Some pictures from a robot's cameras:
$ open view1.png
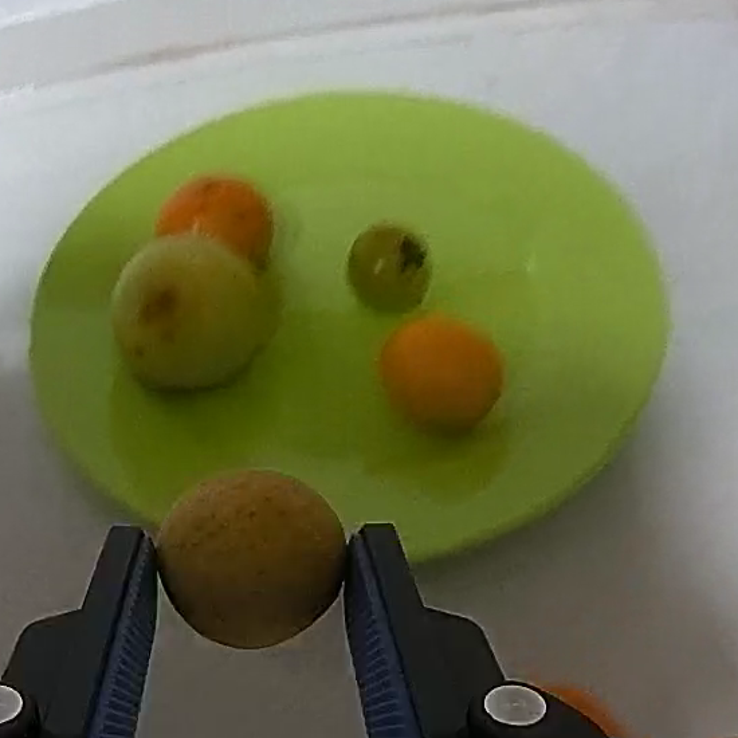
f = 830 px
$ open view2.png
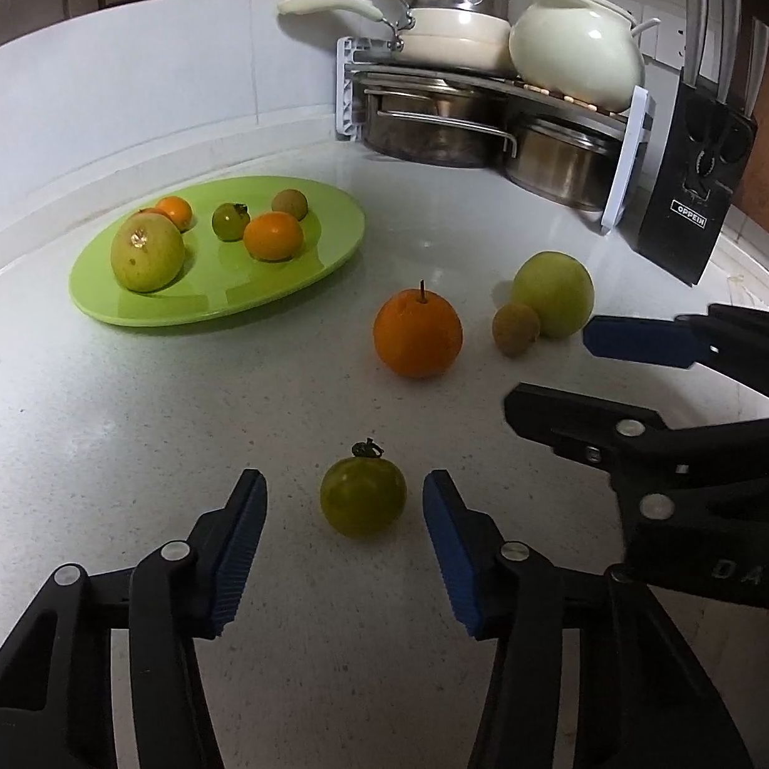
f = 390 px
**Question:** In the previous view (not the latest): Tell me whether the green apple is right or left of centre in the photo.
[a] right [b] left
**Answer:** b

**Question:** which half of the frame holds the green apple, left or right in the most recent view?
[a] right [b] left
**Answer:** a

